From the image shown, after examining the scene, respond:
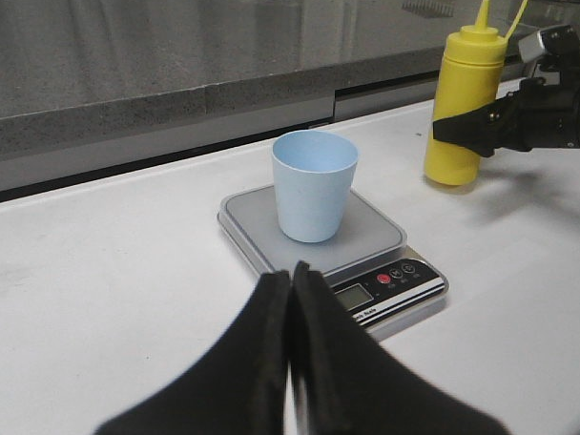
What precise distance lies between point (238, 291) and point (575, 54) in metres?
0.390

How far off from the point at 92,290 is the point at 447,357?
0.307m

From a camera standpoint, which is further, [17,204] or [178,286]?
[17,204]

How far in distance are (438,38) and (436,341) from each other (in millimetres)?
624

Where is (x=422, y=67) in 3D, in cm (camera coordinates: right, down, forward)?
(22.0, -25.0, 77.2)

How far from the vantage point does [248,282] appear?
43.8 centimetres

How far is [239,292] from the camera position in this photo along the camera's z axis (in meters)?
0.427

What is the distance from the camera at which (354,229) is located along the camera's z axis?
0.450 m

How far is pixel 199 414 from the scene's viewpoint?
6.2 centimetres

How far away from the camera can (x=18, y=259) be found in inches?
17.74

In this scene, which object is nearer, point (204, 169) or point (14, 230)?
point (14, 230)

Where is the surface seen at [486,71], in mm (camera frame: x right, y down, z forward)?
(200, -149, 473)

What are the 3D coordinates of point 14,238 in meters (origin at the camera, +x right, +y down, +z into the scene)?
(-0.277, 0.020, 0.476)

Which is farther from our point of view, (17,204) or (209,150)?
(209,150)

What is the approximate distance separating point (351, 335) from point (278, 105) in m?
0.604

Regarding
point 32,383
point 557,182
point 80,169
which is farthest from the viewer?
point 557,182

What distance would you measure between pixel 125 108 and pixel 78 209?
0.412 feet

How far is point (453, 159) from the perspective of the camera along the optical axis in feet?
1.766

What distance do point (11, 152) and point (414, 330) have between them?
444 mm

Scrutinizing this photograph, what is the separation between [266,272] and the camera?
405 mm

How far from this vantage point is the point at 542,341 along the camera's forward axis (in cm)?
39.6

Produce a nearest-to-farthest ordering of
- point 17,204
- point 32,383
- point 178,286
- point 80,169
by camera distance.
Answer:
point 32,383
point 178,286
point 17,204
point 80,169

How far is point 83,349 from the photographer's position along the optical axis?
37.1cm
